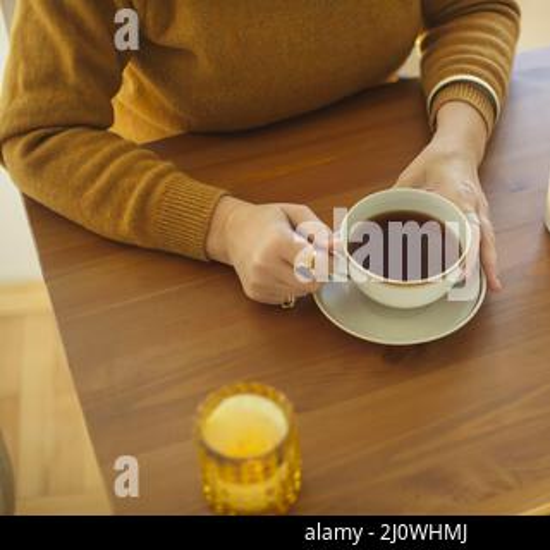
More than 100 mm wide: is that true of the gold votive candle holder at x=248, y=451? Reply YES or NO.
NO

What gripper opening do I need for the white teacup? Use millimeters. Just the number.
108

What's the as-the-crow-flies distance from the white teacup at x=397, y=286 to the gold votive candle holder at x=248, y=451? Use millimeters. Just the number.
202

